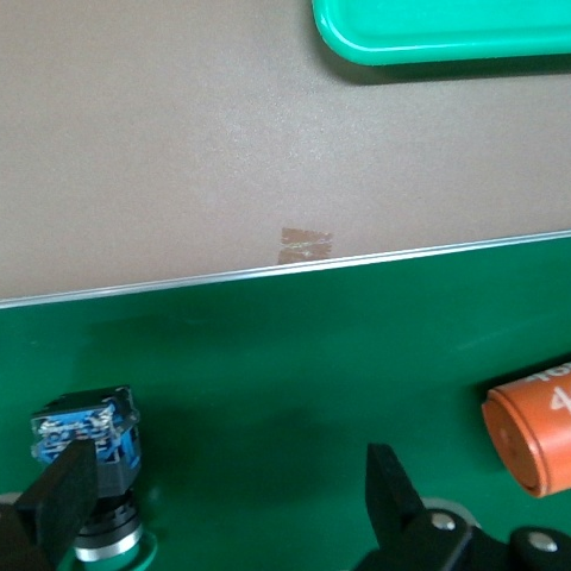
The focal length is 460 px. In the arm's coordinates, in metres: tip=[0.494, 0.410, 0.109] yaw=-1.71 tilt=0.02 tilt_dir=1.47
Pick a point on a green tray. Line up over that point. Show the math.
Green tray: at (372, 32)
Going straight down, the gripper lands at: (242, 407)
Offset right in the image: about 0.070 m
Offset up in the image: about 0.185 m
Image right, in the arm's axes = (cos(yaw), sin(yaw)) = (cos(-1.71), sin(-1.71)) = (-0.139, -0.990)
Image up, in the arm's axes = (-sin(yaw), cos(yaw)) = (0.990, -0.139)
Move = offset right * image right + offset up * image up = 0.070 * (-0.139, -0.990) + 0.185 * (0.990, -0.139) = (0.173, -0.095) m
New position = tip + move = (0.494, 0.410) + (0.173, -0.095) = (0.667, 0.315) m
Length of the move = sqrt(0.173^2 + (-0.095)^2) = 0.197 m
Lined up before the move (within 0.02 m)? 0.197 >= 0.02, so no
